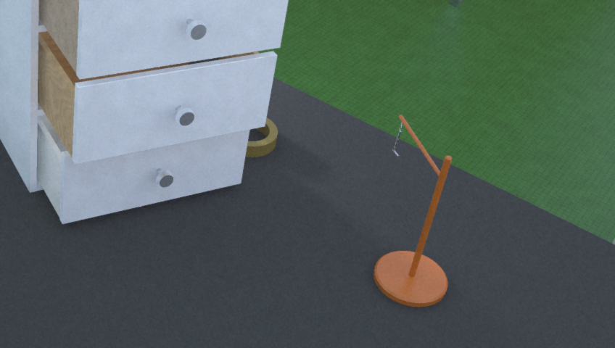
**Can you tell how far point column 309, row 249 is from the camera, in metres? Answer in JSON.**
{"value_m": 1.67}

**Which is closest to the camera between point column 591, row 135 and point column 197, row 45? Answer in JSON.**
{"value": "point column 197, row 45"}

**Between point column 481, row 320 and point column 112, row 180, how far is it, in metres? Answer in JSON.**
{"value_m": 0.61}

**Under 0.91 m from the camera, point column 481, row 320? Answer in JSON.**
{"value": false}

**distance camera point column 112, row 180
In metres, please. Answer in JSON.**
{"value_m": 1.60}

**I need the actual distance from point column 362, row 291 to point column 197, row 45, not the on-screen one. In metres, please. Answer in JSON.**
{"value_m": 0.46}

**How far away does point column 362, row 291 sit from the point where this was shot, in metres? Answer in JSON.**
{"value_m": 1.61}

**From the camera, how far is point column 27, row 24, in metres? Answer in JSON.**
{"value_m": 1.49}

